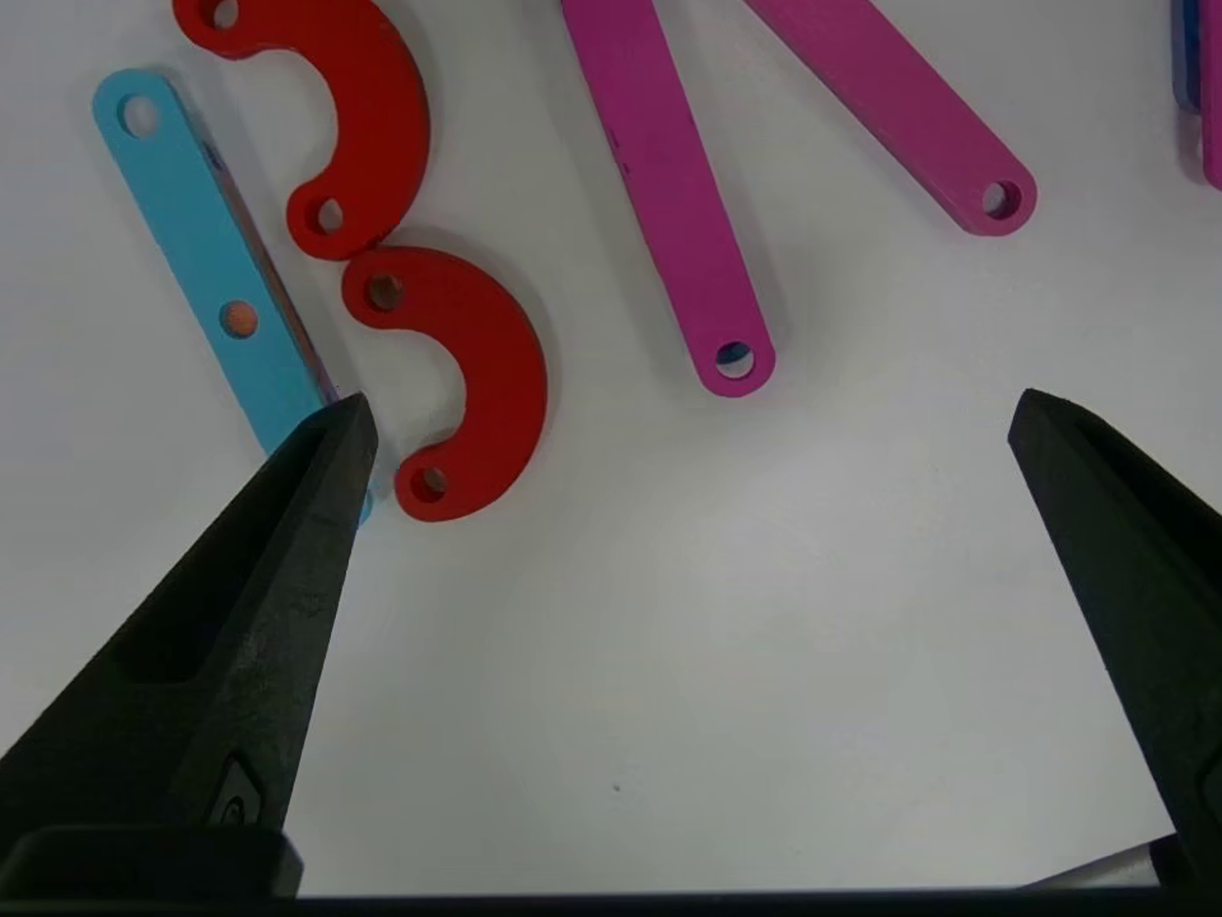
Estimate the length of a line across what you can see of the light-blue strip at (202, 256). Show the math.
True span ≈ 2.3 cm
Opposite edges: (172, 273), (255, 230)
Span in pixels = √((255 - 172)² + (273 - 230)²) = 93 px
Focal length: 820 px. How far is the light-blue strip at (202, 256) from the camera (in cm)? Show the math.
Depth = focal length × true span / span in pixels = 820 × 2.3 / 93 = 20.3 cm
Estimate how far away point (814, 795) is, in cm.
24.4
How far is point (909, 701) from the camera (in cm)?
23.6
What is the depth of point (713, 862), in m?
0.25
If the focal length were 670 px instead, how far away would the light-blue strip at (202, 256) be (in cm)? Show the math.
Depth = focal length × true span / span in pixels = 670 × 2.3 / 93 = 16.6 cm
